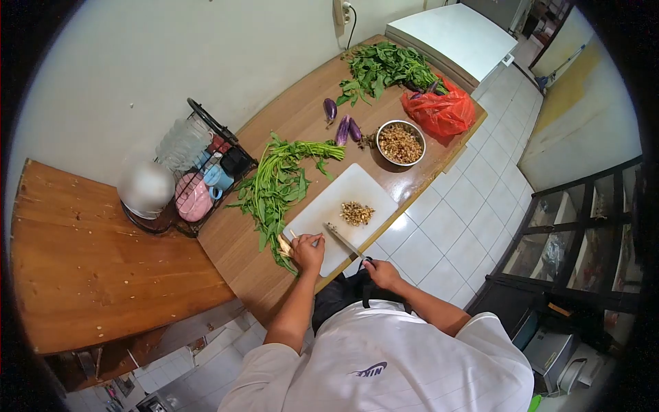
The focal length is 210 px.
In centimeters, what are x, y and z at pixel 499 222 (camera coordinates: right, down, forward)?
(142.2, 5.4, 131.5)

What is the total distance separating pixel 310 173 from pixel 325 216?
0.172m

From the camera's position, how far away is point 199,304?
0.544 m

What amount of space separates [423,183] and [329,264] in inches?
17.90

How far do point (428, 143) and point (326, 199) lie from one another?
457mm

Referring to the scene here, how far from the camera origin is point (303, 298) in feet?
1.725

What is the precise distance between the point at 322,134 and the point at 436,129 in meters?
0.447

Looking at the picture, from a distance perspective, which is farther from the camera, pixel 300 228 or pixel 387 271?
pixel 300 228

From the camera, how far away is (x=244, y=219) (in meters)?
0.774

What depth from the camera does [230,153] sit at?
673mm

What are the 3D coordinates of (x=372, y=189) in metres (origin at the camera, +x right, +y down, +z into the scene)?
(0.160, -0.096, 0.737)

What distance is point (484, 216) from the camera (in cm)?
135.2

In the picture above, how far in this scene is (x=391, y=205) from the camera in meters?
0.726

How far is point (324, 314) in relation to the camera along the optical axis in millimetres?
654

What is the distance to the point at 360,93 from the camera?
78.3 cm

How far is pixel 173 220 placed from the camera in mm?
749

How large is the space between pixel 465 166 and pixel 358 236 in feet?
4.263

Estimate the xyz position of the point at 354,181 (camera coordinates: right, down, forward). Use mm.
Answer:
(95, -126, 746)

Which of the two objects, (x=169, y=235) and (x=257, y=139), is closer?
(x=169, y=235)

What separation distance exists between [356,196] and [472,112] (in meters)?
0.591
